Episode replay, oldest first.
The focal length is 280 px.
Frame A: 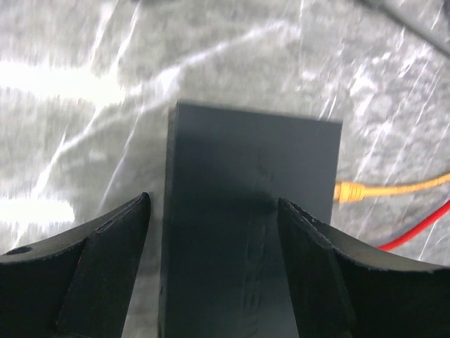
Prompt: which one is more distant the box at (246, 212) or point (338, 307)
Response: The box at (246, 212).

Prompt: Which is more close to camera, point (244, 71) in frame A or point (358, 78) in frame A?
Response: Point (244, 71) in frame A.

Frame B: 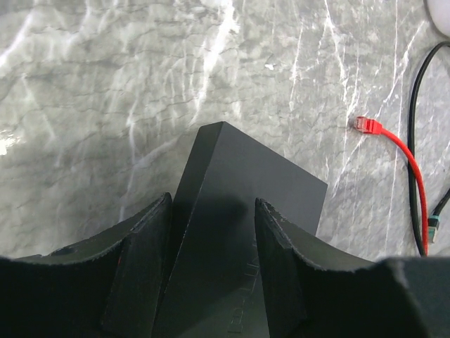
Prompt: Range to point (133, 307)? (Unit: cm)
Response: 9.0 cm.

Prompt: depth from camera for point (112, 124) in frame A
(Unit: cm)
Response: 14.4 cm.

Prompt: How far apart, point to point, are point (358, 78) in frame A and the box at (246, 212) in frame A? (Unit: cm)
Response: 12.9 cm.

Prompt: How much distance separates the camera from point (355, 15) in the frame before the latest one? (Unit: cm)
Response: 18.6 cm.

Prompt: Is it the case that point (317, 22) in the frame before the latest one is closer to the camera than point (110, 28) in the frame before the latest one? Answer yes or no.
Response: No.

